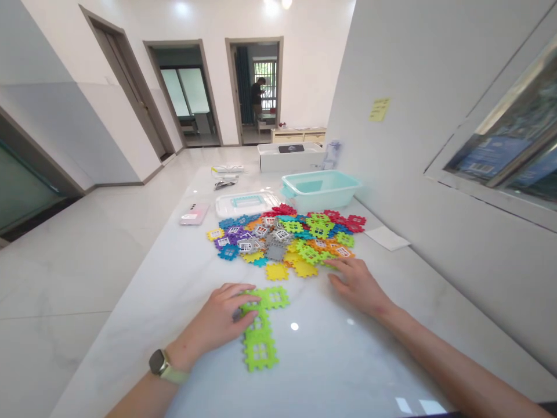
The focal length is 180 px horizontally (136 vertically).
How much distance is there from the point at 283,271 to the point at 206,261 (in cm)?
19.7

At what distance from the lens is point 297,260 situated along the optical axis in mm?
451

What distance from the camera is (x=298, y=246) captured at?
0.481 m

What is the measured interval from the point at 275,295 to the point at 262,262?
9.7cm

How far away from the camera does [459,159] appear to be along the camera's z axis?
41.5cm

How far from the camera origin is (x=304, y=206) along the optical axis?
620 mm

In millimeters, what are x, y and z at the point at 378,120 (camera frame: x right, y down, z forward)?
(305, -364, 587)

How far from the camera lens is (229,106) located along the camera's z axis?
10.715 ft

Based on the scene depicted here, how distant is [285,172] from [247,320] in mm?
836

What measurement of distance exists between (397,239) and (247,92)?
21.871 feet

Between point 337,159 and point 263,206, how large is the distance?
47.0 centimetres

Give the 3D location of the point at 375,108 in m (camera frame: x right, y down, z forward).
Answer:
(0.296, -0.408, 0.584)

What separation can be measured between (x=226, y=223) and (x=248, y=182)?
1.212ft

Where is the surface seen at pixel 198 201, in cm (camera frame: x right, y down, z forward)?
(-32.9, -4.2, 70.6)

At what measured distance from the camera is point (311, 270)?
0.433 meters

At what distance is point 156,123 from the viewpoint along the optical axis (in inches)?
115.16

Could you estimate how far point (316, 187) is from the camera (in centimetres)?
76.4

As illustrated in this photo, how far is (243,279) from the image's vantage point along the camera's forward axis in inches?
16.05
